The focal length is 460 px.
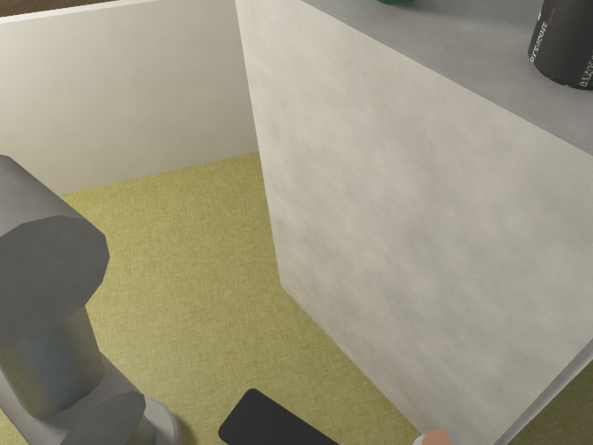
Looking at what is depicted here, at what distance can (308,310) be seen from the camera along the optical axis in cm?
72.4

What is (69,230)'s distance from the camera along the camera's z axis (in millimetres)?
312

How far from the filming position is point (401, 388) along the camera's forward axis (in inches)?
22.75

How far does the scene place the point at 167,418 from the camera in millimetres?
613

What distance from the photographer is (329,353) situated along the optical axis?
2.266ft

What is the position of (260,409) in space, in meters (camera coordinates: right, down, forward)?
(-0.048, 0.255, 0.638)

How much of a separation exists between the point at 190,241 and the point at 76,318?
469 millimetres

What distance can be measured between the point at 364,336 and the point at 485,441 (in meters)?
0.184

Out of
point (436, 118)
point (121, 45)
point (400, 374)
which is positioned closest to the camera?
point (436, 118)

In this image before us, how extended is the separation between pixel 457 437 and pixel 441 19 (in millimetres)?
446

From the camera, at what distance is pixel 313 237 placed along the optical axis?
556 mm

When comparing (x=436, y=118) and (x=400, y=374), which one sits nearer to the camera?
(x=436, y=118)

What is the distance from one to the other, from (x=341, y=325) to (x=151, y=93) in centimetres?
52.9

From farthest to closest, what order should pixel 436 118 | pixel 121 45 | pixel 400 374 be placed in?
pixel 121 45
pixel 400 374
pixel 436 118

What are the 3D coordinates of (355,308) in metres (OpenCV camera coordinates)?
(0.073, 0.106, 0.566)

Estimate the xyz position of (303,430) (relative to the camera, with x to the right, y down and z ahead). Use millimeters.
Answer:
(10, 276, 615)

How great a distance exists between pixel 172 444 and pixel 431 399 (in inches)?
12.86

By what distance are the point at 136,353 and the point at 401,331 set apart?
0.423m

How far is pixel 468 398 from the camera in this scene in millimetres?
451

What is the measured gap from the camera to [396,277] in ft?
1.448

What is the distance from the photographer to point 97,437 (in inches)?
17.66
